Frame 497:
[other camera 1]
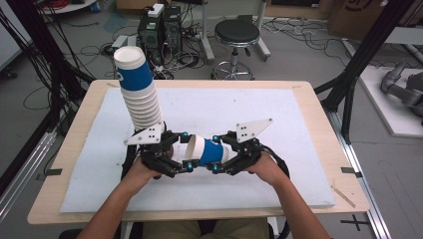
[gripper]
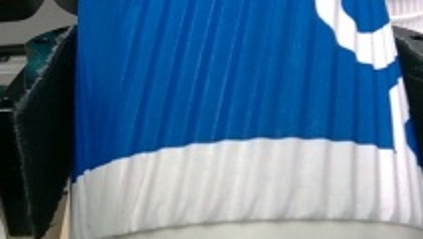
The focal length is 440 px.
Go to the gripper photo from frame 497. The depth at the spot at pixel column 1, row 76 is 142 cm.
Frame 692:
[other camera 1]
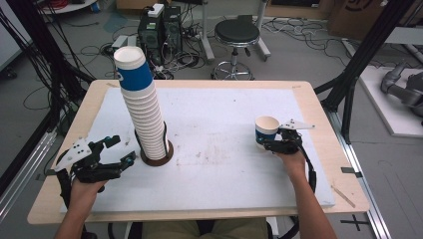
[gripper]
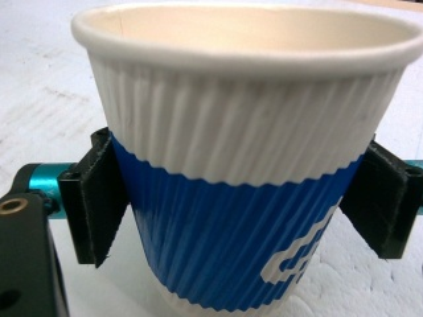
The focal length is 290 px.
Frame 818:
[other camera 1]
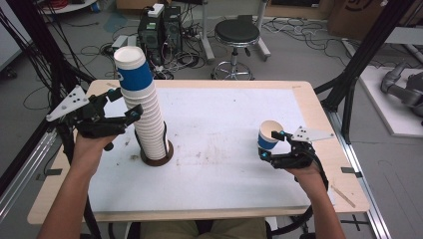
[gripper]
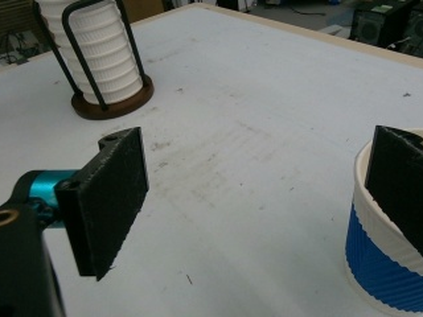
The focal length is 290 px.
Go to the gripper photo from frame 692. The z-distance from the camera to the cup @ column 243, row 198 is 6 cm.
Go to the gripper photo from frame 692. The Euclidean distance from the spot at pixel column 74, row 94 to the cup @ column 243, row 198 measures 20 cm.
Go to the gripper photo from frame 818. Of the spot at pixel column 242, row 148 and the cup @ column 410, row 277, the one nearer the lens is the cup @ column 410, row 277.
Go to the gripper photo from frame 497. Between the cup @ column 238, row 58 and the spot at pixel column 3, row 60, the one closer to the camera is the cup @ column 238, row 58.
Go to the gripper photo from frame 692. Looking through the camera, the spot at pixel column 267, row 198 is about 6 cm away.
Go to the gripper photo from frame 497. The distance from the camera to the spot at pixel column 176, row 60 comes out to 7 cm.
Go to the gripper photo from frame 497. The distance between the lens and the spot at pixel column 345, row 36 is 7 cm.
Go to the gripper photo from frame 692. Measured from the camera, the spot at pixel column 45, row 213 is 6 cm away.
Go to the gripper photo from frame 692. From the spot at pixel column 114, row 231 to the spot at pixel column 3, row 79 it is 23 cm.
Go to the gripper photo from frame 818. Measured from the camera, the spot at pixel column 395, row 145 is 9 cm away.
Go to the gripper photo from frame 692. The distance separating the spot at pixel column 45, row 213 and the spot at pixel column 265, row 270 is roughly 6 cm.
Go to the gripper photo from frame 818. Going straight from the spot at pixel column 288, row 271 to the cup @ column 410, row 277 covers 8 cm.
